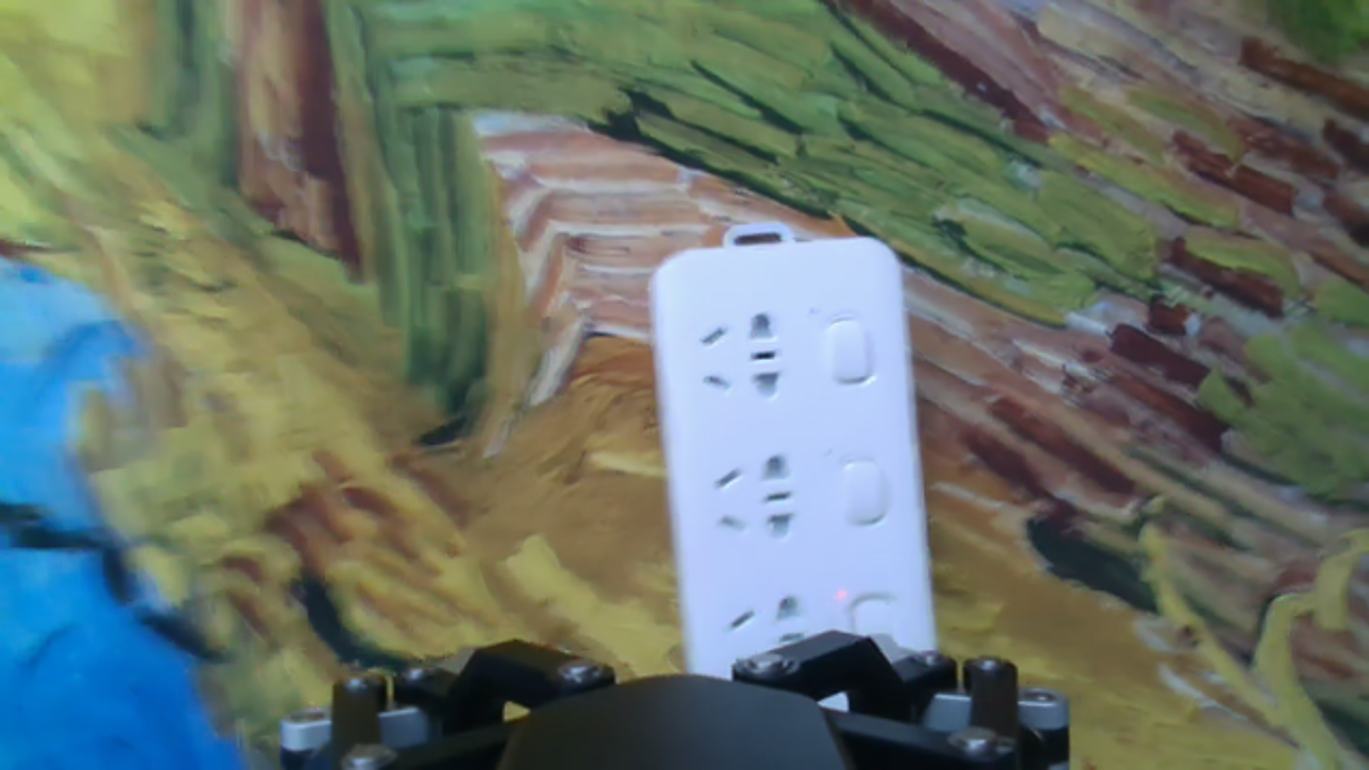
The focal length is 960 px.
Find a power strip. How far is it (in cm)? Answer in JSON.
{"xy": [786, 407], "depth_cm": 27.7}
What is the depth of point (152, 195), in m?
0.284
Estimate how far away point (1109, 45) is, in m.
0.312
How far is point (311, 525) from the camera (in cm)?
29.3
